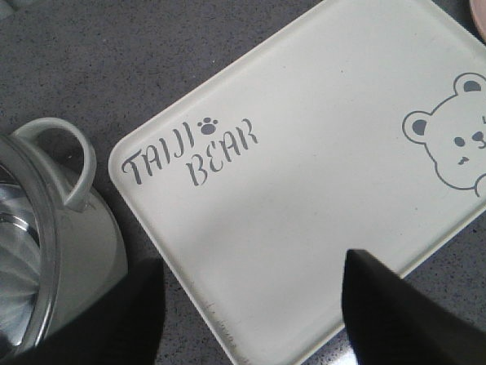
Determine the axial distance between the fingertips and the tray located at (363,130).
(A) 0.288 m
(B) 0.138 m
(A)
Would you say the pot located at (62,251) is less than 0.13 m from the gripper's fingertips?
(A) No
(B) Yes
(A)
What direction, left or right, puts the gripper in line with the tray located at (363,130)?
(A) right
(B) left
(A)
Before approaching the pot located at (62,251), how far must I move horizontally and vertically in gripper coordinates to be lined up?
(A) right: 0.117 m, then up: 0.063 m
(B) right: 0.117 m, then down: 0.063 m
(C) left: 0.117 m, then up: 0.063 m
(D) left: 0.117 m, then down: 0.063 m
(D)
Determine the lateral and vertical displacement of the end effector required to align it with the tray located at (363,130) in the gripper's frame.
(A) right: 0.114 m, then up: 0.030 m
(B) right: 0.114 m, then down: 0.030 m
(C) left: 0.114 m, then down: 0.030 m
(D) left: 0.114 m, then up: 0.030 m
(B)
